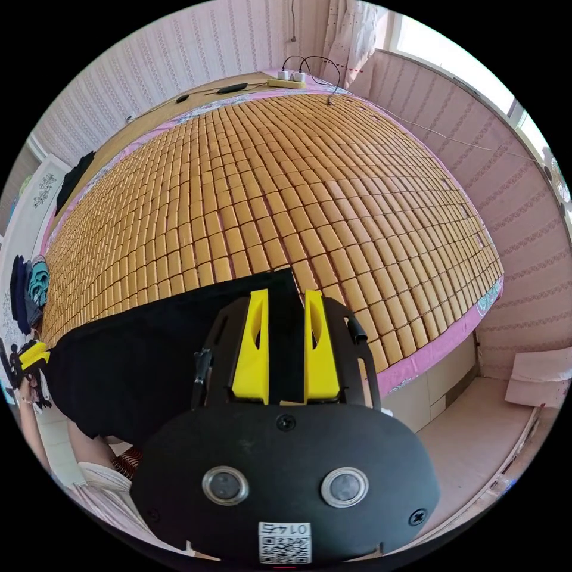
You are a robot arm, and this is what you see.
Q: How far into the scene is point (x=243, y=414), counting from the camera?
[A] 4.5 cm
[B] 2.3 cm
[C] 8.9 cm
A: A
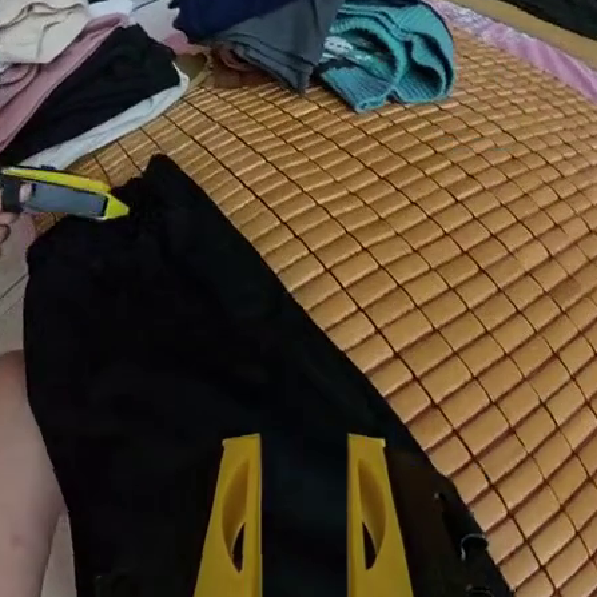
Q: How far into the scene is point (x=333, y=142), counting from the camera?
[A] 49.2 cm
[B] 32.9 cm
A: A
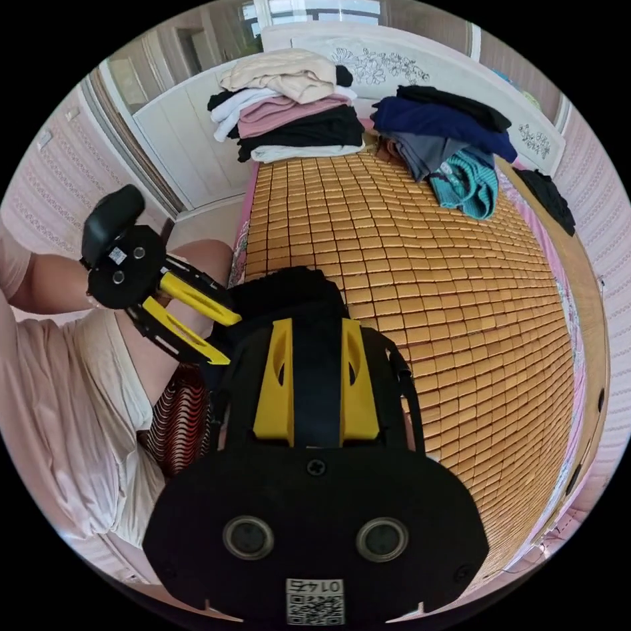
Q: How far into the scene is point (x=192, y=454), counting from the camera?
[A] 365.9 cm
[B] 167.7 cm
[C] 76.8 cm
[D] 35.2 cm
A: D
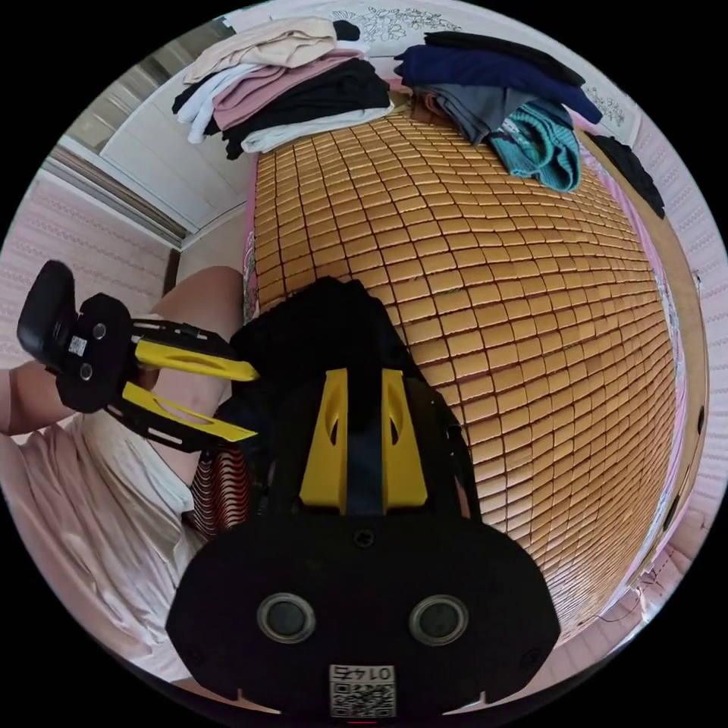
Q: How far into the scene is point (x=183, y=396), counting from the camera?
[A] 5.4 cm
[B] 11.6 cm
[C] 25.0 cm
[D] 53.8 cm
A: C
